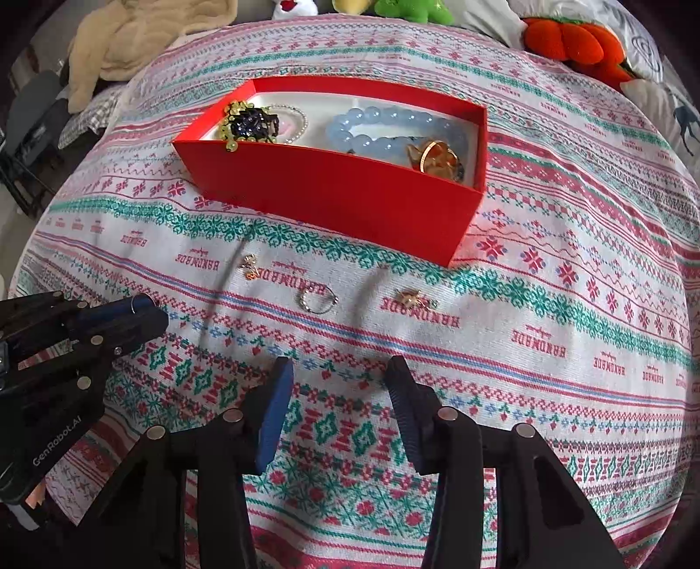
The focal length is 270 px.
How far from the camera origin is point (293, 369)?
0.419 ft

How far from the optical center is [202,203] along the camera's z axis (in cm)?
17.9

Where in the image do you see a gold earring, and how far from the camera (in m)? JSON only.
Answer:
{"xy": [250, 268], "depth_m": 0.148}

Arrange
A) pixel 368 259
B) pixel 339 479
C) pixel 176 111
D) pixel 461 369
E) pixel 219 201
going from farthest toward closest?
1. pixel 176 111
2. pixel 219 201
3. pixel 368 259
4. pixel 461 369
5. pixel 339 479

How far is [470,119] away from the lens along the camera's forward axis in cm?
13.2

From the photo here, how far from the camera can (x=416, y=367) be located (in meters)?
0.122

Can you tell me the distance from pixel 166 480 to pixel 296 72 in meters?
0.355

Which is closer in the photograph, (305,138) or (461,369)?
(461,369)

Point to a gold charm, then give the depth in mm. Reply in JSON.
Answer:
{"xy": [414, 299], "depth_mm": 134}

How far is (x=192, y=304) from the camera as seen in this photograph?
0.478 feet

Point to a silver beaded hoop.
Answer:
[319, 301]

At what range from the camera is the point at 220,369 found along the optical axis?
127 millimetres

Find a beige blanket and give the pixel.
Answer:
(131, 39)

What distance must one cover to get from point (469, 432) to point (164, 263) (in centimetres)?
19.7

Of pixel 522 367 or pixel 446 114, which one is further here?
pixel 446 114

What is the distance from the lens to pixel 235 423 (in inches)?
2.85

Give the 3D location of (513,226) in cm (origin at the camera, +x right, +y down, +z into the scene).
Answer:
(11.4, -4.6, 14.9)

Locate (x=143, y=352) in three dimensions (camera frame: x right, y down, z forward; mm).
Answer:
(-120, 34, 127)

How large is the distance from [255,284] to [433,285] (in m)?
0.097

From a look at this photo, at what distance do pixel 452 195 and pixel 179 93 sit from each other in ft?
1.326

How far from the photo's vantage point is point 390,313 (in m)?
0.133
